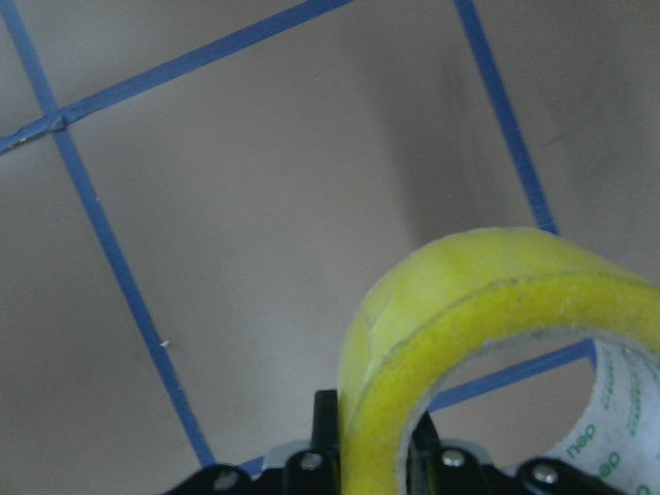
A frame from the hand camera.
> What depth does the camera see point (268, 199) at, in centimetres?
27.9
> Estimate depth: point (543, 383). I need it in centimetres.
28.6
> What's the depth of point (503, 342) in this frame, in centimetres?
11.8
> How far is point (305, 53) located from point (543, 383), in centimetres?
23.9
